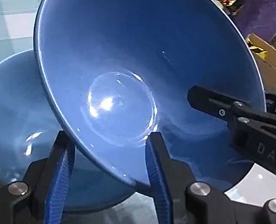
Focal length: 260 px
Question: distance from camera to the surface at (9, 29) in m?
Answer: roughly 0.489 metres

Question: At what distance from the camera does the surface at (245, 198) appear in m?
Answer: roughly 0.425 metres

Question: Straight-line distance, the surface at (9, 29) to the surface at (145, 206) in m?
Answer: roughly 0.439 metres

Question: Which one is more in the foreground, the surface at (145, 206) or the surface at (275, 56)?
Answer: the surface at (145, 206)

